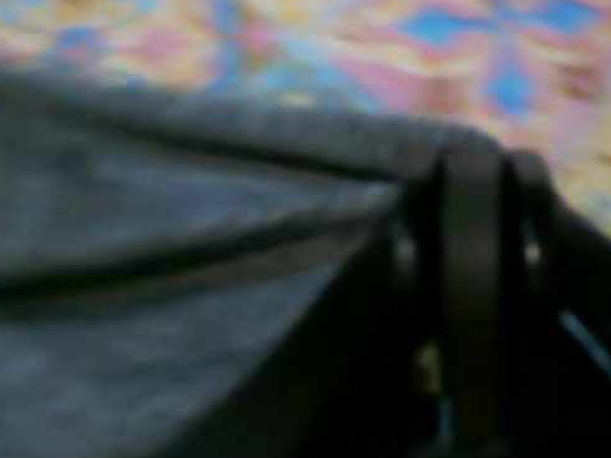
distance from camera to point x=496, y=138 (centimeters): 19
point x=282, y=424 z-depth (centimeters): 7
distance camera to point x=446, y=38 (centimeters): 20
nearer to lens (point x=284, y=400 / point x=205, y=90): point x=284, y=400
point x=122, y=21 camera distance (centimeters): 22
camera depth of point x=213, y=10 (centimeters): 21
range point x=496, y=138 to point x=213, y=10 (centimeters): 9
